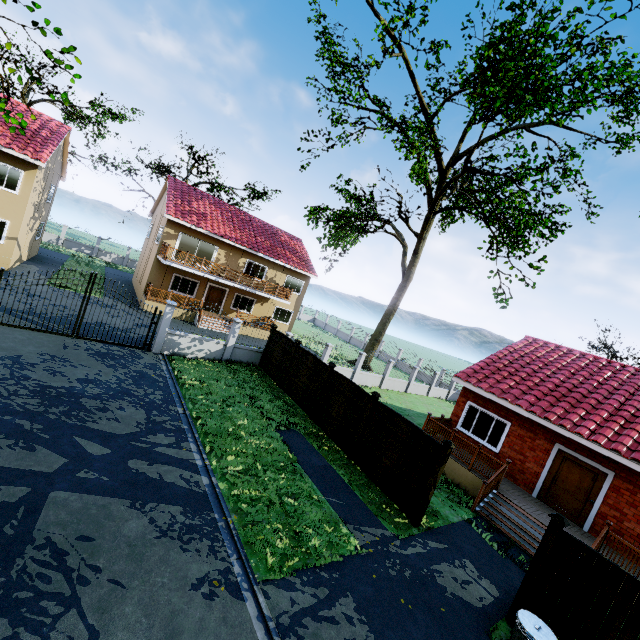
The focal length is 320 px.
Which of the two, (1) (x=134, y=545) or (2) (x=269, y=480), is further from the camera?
(2) (x=269, y=480)

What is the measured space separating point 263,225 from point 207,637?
29609 mm

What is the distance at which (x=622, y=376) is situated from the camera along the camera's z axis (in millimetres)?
13805

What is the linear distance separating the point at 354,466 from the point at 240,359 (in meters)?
9.10

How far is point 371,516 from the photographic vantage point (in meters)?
8.80

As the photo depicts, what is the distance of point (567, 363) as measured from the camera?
1523 centimetres

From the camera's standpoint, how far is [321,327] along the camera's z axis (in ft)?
174

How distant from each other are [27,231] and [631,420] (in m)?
33.2

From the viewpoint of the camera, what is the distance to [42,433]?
7.46 m

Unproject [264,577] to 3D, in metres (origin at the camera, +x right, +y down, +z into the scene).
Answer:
(-1.02, 4.75, 5.90)

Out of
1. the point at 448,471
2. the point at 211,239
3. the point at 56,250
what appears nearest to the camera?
the point at 448,471

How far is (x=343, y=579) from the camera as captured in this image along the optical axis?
651 centimetres

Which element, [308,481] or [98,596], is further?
[308,481]

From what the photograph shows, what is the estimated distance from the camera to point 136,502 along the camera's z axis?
21.6ft

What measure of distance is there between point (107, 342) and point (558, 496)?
1902 cm

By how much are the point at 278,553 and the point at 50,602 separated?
3.73m

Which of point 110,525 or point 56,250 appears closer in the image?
point 110,525

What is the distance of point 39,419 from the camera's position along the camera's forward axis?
25.8 feet

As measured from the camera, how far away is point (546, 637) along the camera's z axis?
18.9 feet

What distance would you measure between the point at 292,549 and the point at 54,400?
7499mm

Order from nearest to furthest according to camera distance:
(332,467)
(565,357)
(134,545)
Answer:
(134,545)
(332,467)
(565,357)

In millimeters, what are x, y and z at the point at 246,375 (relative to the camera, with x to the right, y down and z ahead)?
(-3614, 2729, 15734)

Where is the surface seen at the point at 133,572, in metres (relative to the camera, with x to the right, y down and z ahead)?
(-3.06, 4.14, 5.25)
